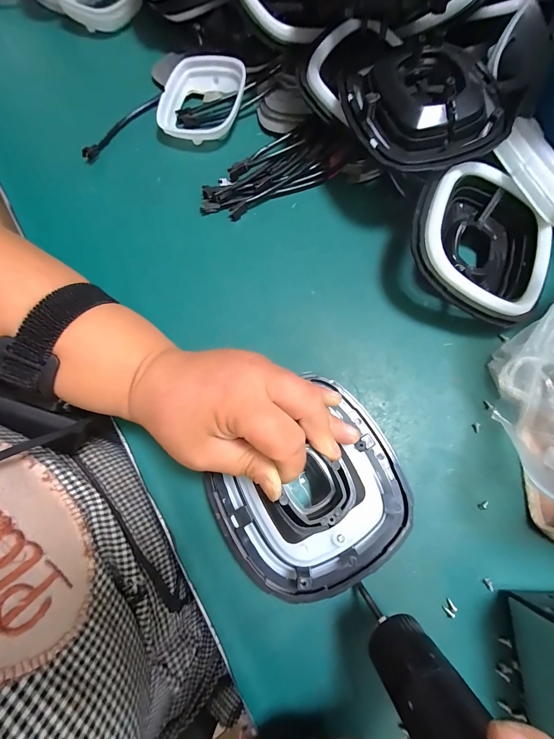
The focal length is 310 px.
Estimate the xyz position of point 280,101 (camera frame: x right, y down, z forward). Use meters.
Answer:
(0.004, -0.300, 0.343)

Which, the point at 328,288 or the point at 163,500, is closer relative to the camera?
the point at 163,500

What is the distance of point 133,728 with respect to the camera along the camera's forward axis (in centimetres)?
16.1

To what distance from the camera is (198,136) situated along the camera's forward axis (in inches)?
12.79

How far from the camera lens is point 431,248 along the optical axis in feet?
0.766

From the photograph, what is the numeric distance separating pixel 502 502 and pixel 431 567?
73mm

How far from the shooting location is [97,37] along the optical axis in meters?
0.408

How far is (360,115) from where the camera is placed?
261mm

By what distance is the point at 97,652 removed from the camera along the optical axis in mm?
161

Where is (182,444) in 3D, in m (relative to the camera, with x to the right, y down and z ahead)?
(-0.055, 0.044, 0.179)

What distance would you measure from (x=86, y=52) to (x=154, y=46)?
0.116m

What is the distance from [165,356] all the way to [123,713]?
0.623 ft

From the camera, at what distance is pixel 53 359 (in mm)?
181

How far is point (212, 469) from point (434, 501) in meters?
0.168

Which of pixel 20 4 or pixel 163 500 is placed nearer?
pixel 163 500

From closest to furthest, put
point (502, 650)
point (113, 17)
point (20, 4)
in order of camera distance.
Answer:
point (502, 650)
point (113, 17)
point (20, 4)

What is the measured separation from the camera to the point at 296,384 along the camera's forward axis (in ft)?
0.598

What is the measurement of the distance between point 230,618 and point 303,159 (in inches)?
16.07

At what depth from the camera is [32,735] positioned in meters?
0.125

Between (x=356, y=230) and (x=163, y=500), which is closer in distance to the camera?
(x=163, y=500)

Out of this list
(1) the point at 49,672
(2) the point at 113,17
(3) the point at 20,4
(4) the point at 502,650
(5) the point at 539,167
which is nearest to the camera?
(1) the point at 49,672

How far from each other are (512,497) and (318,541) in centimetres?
15.5

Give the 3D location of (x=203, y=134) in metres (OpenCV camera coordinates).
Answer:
(-0.077, -0.247, 0.322)
